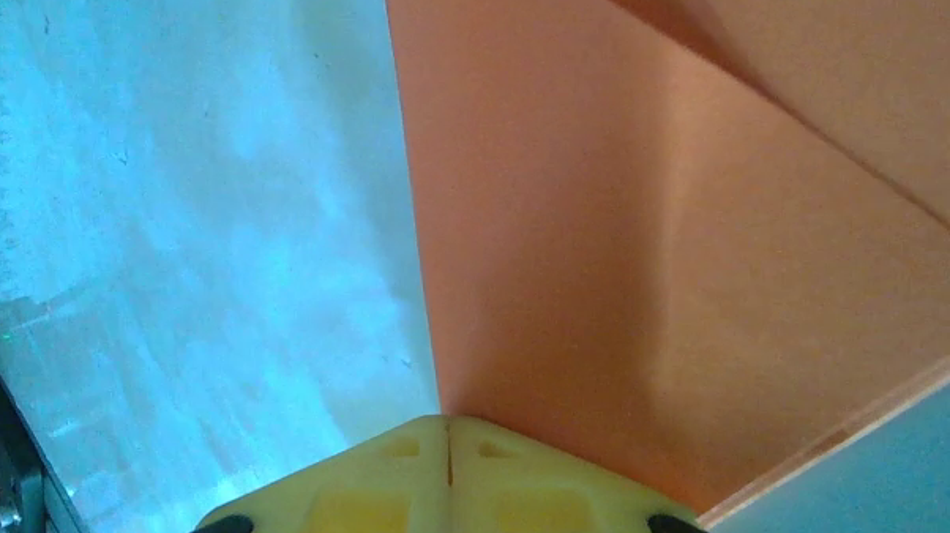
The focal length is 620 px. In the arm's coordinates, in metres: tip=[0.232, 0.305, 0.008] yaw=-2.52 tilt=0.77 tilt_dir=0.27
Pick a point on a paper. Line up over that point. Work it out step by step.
Paper: pixel (650, 227)
Spot straight below the gripper: (451, 449)
Gap right in the picture: about 0.029 m
Gap up in the picture: about 0.039 m
Picture right, in the arm's axes = (cos(yaw), sin(yaw)) = (cos(-2.52), sin(-2.52)) = (-0.813, -0.582)
Picture up, in the arm's axes = (-sin(yaw), cos(yaw)) = (0.582, -0.813)
Move = gap right * picture right + gap up * picture up = 0.029 * (-0.813, -0.582) + 0.039 * (0.582, -0.813) = (-0.001, -0.049) m
New position = tip + move = (0.232, 0.305) + (-0.001, -0.049) = (0.231, 0.256) m
Distance to move = sqrt((-0.001)^2 + (-0.049)^2) = 0.049 m
Already lined up (within 0.02 m)? 0.049 >= 0.02, so no
